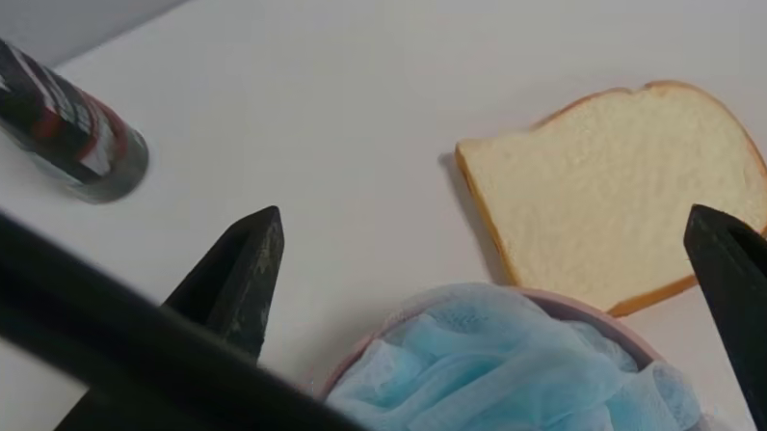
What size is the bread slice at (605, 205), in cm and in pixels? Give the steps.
True size: about 13.3 cm
Edges: (496, 244), (757, 151)
Size in the image = sqrt((757 - 496)^2 + (244 - 151)^2) = 277 px
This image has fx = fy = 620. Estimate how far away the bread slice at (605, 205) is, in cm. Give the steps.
Distance = focal length * true size / size in the image = 620 * 13.3 / 277 = 29.8 cm
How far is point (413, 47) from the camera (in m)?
0.364
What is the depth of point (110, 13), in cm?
37.7
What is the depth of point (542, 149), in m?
0.308
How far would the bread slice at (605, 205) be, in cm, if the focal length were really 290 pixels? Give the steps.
Distance = focal length * true size / size in the image = 290 * 13.3 / 277 = 13.9 cm
